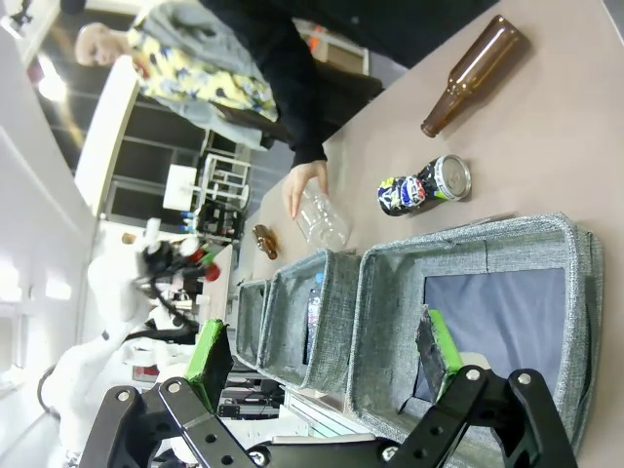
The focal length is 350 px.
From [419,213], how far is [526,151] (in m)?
0.189

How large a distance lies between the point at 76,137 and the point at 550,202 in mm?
5863

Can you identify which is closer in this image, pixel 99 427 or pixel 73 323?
pixel 99 427

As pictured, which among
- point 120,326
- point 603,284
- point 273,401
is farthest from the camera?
point 273,401

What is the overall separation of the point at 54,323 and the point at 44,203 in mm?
1347

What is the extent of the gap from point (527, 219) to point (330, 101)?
3.623 ft

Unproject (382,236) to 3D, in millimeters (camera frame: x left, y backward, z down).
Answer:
(-113, -565, -7)

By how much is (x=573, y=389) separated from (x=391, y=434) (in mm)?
205

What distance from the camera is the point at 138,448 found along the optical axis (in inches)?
3.52

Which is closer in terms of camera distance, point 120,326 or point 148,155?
point 120,326

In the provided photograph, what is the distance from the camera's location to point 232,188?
5380mm

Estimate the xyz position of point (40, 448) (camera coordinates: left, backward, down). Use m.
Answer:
(2.860, -2.435, 2.187)

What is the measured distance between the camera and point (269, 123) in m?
1.238

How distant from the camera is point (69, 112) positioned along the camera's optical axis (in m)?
4.159

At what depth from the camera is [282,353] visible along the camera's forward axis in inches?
29.37

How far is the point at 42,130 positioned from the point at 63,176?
0.865m

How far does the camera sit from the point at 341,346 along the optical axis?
1.610 feet

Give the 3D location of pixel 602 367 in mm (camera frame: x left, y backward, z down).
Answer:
(-250, -218, 109)

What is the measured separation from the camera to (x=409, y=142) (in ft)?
1.749

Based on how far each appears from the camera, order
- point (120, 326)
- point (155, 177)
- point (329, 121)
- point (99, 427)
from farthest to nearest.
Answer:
point (155, 177) → point (329, 121) → point (120, 326) → point (99, 427)

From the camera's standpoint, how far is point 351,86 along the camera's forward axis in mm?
1236

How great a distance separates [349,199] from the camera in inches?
27.06

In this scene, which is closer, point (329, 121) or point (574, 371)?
point (574, 371)
